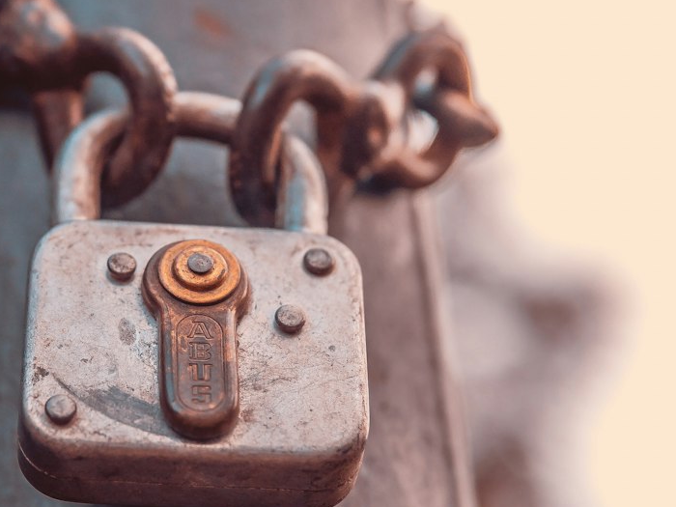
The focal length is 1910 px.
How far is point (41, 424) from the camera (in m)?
0.250
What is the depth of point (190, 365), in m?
0.255
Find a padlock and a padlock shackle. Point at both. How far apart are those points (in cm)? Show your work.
Padlock: at (192, 344), depth ≈ 25.7 cm
Padlock shackle: at (188, 126), depth ≈ 28.5 cm
Offset across the image ≈ 3.2 cm
Depth offset = 28.5 − 25.7 = 2.8 cm
Total distance = √(offset across the image² + depth offset²) = √(3.2² + 2.8²) = 4.3 cm
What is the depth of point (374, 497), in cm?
28.2
